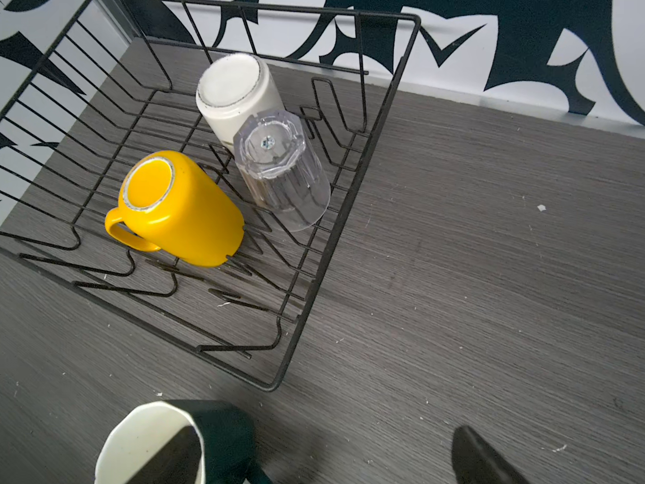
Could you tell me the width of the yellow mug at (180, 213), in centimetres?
7.5

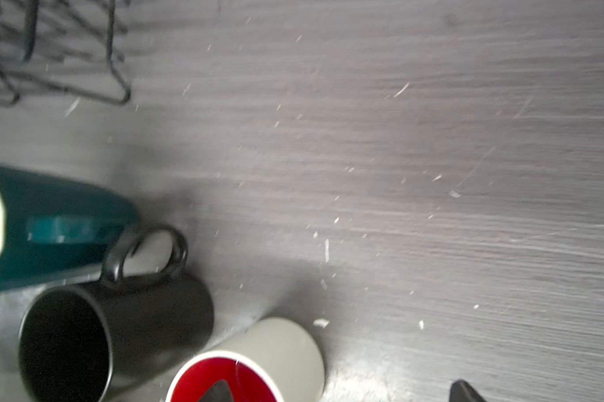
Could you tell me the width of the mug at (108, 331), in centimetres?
7.7

